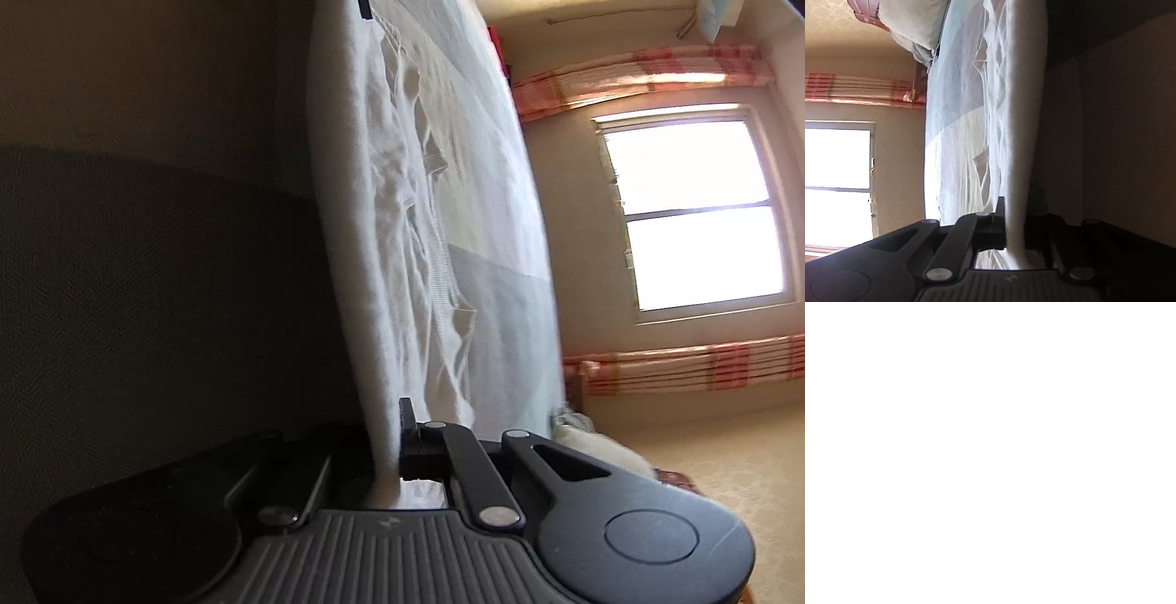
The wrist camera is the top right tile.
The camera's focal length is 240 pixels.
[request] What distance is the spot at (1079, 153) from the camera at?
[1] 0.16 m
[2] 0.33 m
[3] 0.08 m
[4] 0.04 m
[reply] 1
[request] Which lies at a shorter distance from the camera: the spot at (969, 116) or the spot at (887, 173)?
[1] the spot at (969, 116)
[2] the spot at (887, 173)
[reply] 1
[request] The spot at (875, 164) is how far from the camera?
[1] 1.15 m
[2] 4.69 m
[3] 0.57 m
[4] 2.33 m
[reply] 4
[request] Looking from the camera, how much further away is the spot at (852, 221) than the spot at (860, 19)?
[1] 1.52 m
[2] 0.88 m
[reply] 2
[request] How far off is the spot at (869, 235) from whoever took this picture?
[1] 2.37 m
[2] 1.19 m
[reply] 1
